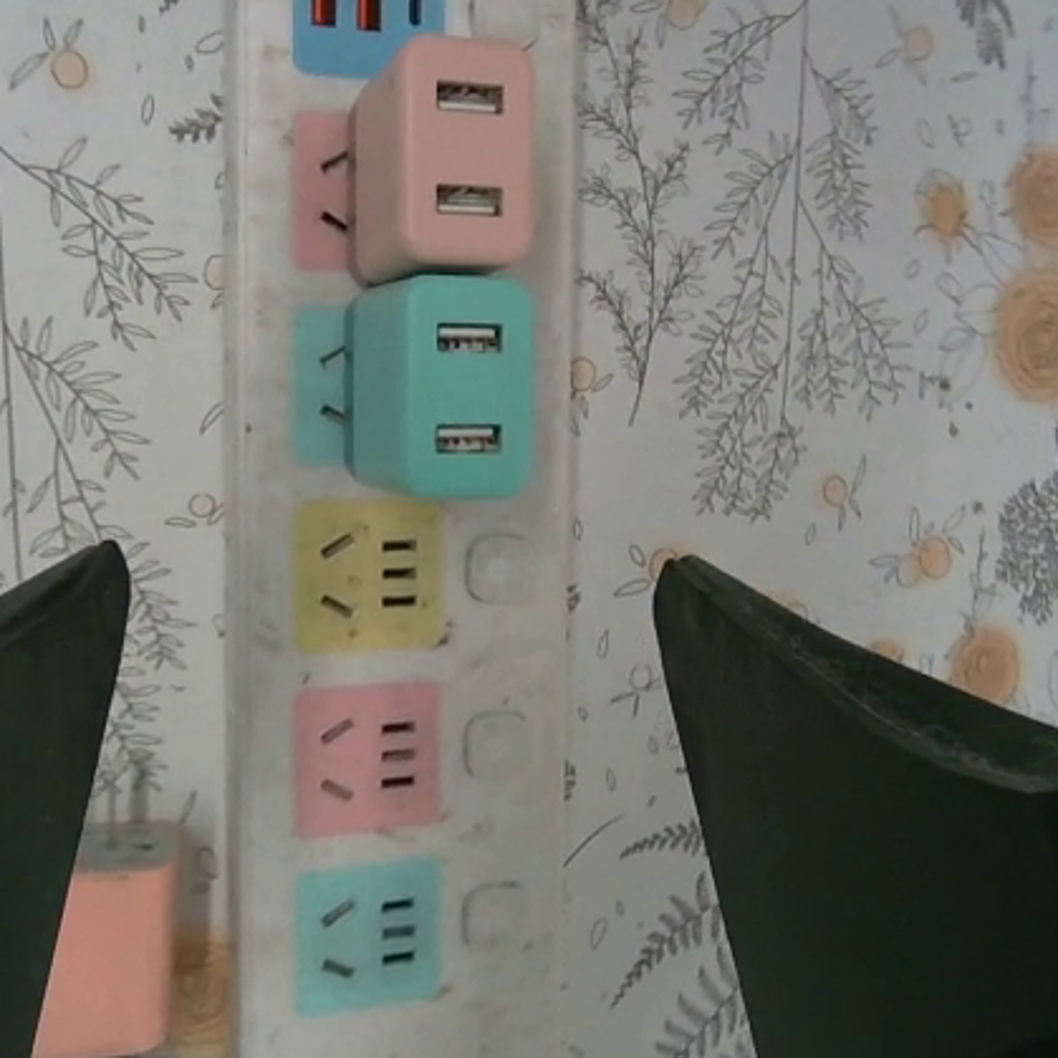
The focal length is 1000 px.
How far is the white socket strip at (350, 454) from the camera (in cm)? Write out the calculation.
Physical size: about 7.8 cm
Opposite edges: (231, 454), (569, 456)
Size in the image = sqrt((569 - 231)^2 + (456 - 454)^2) = 338 px
Distance = focal length * physical size / size in the image = 1000 * 7.8 / 338 = 23.1 cm
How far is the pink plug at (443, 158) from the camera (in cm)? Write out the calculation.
Physical size: about 4.1 cm
Opposite edges: (443, 36), (443, 271)
Size in the image = 271 - 36 = 235 px
Distance = focal length * physical size / size in the image = 1000 * 4.1 / 235 = 17.4 cm
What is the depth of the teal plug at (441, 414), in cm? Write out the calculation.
Physical size: about 3.9 cm
Opposite edges: (441, 276), (441, 498)
Size in the image = 498 - 276 = 222 px
Distance = focal length * physical size / size in the image = 1000 * 3.9 / 222 = 17.6 cm
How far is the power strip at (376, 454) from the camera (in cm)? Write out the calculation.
Physical size: about 7.8 cm
Opposite edges: (231, 454), (569, 456)
Size in the image = sqrt((569 - 231)^2 + (456 - 454)^2) = 338 px
Distance = focal length * physical size / size in the image = 1000 * 7.8 / 338 = 23.1 cm
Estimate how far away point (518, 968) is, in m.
0.237
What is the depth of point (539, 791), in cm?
23.6
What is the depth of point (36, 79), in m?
0.226
